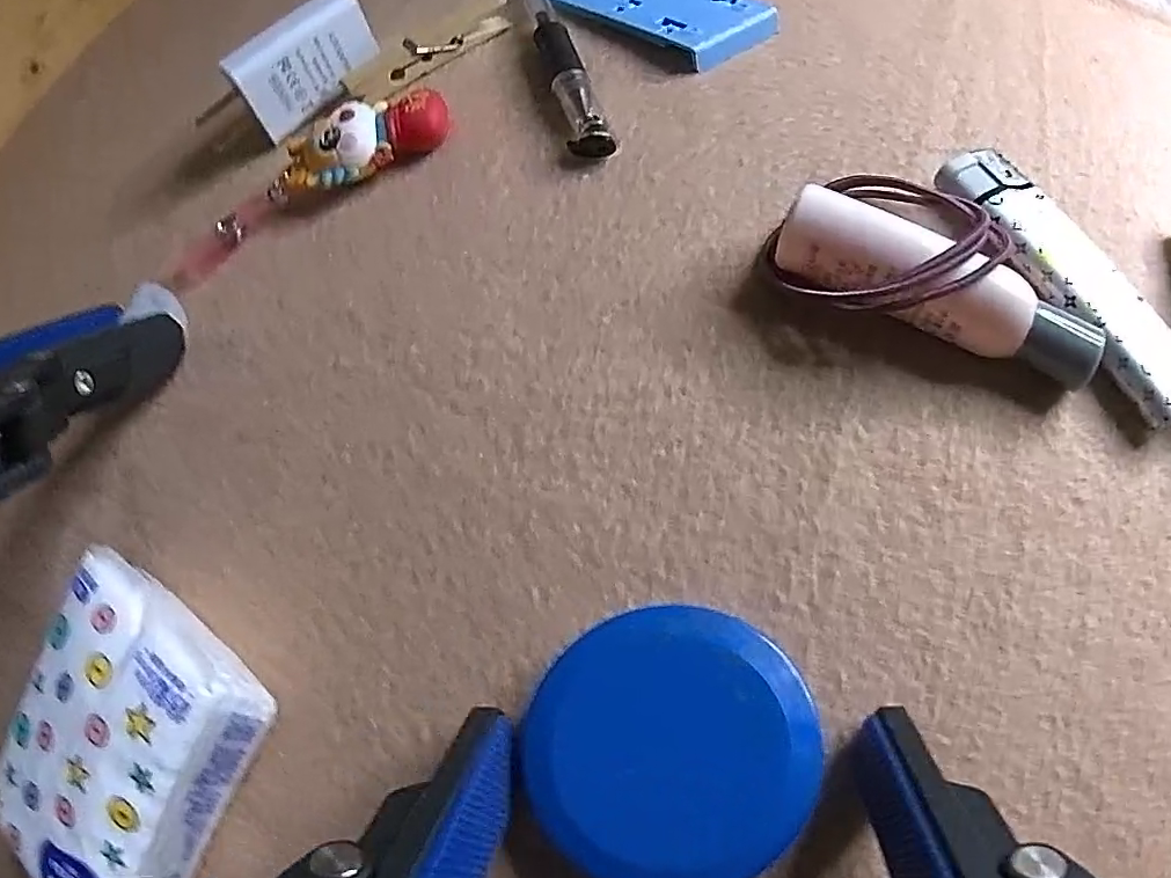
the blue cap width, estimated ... 48 mm
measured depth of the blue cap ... 110 mm
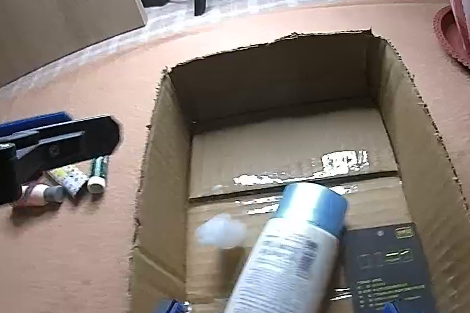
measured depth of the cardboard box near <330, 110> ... 284 mm
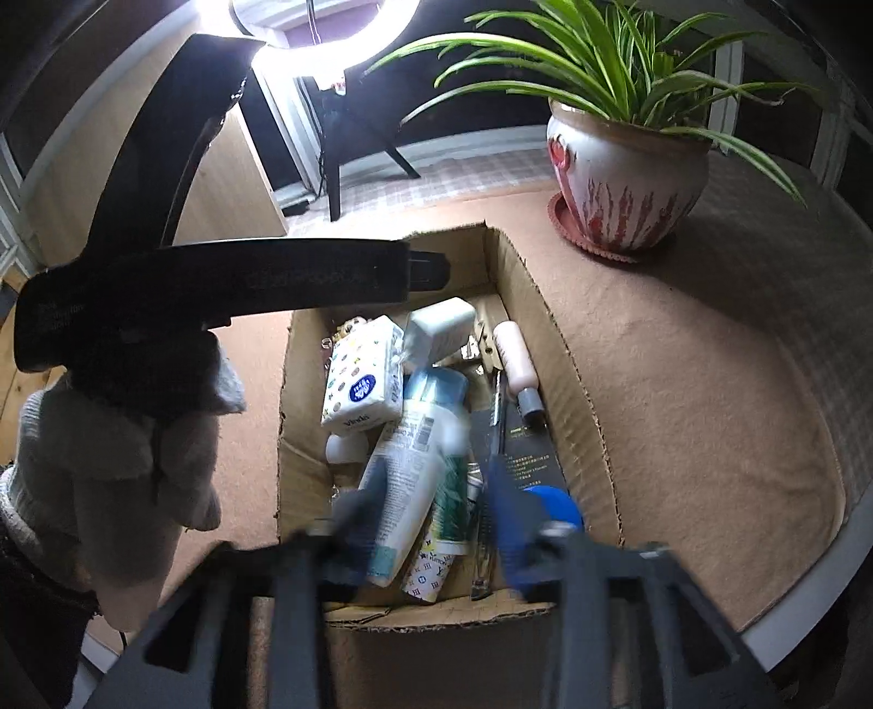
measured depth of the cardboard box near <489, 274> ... 288 mm
